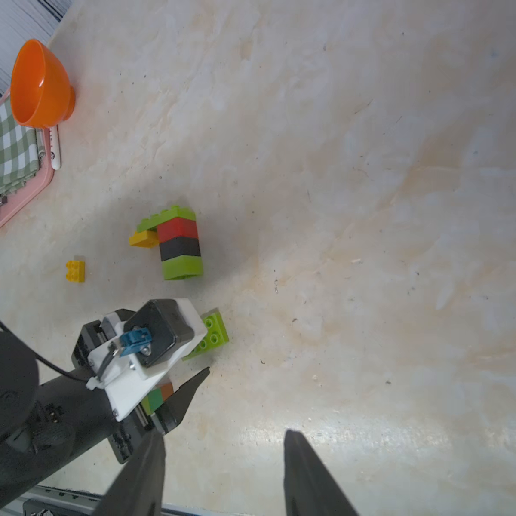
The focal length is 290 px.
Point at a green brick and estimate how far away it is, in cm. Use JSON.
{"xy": [180, 267], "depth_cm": 30.0}
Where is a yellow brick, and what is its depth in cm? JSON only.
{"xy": [143, 239], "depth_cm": 33.1}
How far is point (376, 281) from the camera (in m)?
0.228
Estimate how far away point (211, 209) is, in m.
0.316
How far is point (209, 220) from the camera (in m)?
0.317
